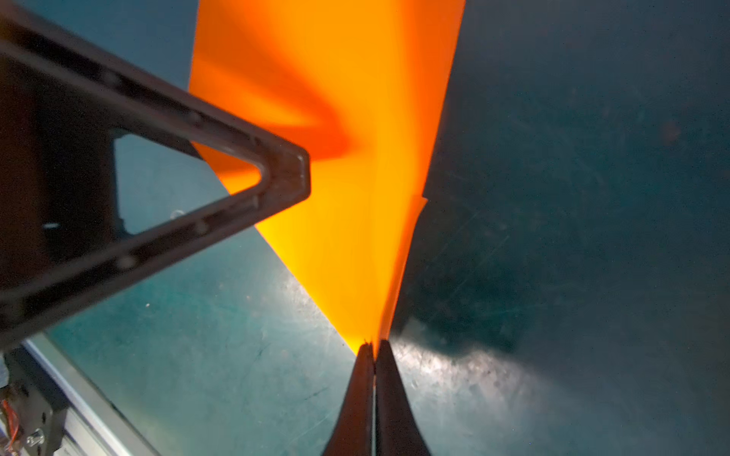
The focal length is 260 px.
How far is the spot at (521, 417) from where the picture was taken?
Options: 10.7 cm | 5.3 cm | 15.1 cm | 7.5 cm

10.7 cm

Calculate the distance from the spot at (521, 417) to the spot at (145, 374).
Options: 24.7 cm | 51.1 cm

24.7 cm

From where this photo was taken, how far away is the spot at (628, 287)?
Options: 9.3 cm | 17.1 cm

9.3 cm

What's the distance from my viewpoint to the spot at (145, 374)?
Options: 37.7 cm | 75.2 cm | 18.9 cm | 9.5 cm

18.9 cm

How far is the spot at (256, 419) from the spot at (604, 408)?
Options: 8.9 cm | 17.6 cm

17.6 cm

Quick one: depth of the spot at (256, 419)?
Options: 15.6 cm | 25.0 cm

15.6 cm

